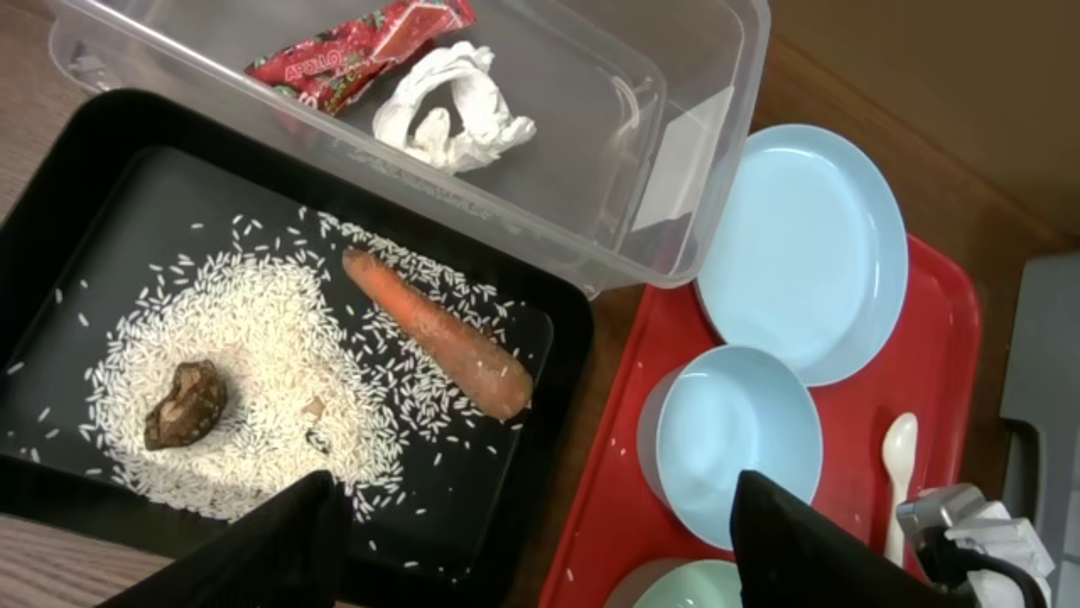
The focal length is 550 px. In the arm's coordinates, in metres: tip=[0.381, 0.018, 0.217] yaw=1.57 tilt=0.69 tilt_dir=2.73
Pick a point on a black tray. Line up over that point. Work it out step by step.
Black tray: pixel (147, 169)
Where the gripper would land: (408, 429)
Error right in the image ~ -0.141 m
Error up in the image ~ 0.132 m
Image right, in the arm's axes = (cos(yaw), sin(yaw)) = (cos(1.57), sin(1.57)) = (0.001, 1.000)
Image up, in the arm's axes = (-sin(yaw), cos(yaw)) = (-1.000, 0.001)
Move = error right * image right + error up * image up = -0.141 * (0.001, 1.000) + 0.132 * (-1.000, 0.001) = (-0.132, -0.141) m
Goal = tip + move = (0.381, 0.018) + (-0.132, -0.141) = (0.249, -0.123) m
Length of the move = sqrt((-0.132)**2 + (-0.141)**2) = 0.193 m
Lined up already (within 0.02 m)? 0.193 >= 0.02, so no
